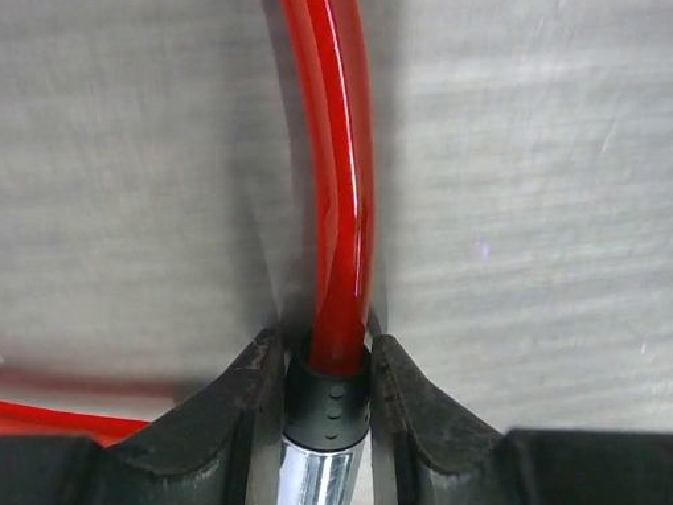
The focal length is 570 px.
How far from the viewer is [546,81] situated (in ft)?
0.383

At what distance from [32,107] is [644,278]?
149mm

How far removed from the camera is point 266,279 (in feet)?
0.449

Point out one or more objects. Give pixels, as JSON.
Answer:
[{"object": "red cable", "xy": [332, 151]}]

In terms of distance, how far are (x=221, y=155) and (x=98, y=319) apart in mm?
54

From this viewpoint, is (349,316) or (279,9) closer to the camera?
(279,9)

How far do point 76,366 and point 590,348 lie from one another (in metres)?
0.142

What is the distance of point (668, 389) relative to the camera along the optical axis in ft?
0.584

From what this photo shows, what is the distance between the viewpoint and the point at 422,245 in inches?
5.38

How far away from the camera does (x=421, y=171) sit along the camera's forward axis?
0.125 metres

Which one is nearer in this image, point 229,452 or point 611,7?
point 229,452

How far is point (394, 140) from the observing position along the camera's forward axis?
121 millimetres

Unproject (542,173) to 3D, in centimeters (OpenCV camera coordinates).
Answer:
(4.6, -1.8, 12.9)

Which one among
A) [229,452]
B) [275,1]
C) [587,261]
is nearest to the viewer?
[229,452]

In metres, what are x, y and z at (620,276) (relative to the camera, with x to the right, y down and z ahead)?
(0.074, 0.006, 0.149)

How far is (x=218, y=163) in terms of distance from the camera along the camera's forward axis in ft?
0.391

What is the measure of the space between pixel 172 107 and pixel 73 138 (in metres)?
0.021

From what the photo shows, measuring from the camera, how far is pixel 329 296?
0.407 ft
